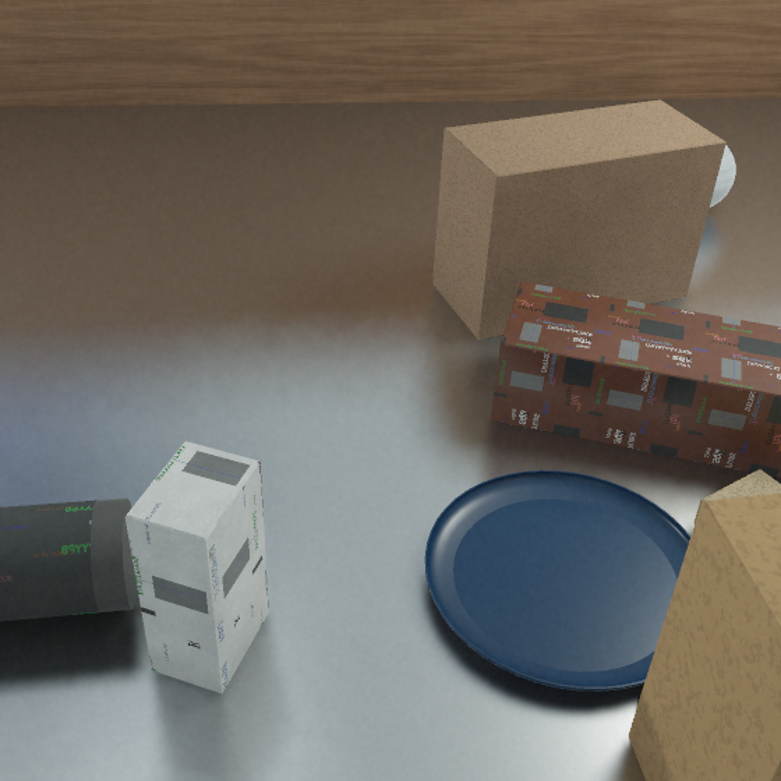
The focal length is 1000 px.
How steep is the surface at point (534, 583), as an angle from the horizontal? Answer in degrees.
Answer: 0
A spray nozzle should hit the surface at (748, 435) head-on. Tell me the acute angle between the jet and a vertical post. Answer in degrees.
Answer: 90
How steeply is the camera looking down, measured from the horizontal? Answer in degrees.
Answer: 38
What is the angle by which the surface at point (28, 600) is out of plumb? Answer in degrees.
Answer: 5
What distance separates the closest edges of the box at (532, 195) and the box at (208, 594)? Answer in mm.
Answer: 284
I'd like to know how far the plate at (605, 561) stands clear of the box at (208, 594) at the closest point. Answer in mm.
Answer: 83
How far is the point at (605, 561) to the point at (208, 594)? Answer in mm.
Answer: 231
